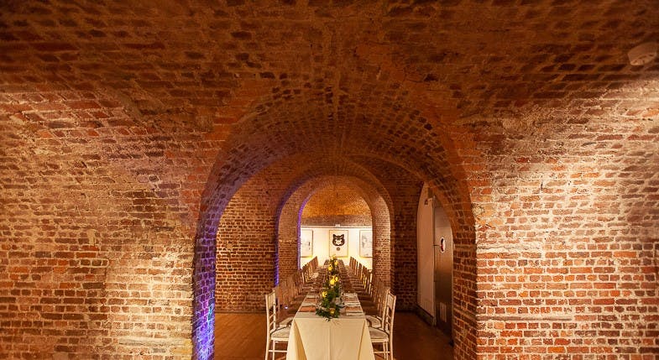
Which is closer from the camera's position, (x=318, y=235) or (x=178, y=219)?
(x=178, y=219)

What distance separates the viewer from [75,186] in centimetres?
491

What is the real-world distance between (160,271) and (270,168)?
17.8 ft

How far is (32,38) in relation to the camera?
317 centimetres

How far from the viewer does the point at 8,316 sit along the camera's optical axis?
16.3 feet

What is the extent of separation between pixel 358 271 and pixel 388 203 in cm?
278

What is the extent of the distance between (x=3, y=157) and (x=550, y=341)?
21.0 ft

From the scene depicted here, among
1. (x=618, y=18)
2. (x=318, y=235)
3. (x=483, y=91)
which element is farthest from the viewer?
(x=318, y=235)

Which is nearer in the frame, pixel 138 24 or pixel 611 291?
pixel 138 24

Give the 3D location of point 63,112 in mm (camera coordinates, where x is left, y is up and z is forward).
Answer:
(2644, 667, 4199)

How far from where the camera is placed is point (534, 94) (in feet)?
12.8

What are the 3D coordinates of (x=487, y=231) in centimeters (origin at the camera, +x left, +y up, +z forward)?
(-174, -56, 465)

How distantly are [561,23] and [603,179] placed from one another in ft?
7.93

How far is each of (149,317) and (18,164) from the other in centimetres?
229

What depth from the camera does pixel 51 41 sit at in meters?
3.21

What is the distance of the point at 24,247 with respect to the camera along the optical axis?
16.6ft

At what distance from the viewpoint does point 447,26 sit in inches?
120

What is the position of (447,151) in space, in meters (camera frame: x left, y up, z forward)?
(-1.29, 0.31, 4.59)

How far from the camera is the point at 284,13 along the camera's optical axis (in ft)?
9.61

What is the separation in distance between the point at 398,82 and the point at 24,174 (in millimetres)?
4349

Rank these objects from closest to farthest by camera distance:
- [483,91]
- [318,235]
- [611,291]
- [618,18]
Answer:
[618,18]
[483,91]
[611,291]
[318,235]

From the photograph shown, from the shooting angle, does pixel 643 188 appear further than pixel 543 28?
Yes

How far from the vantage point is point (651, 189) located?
466cm
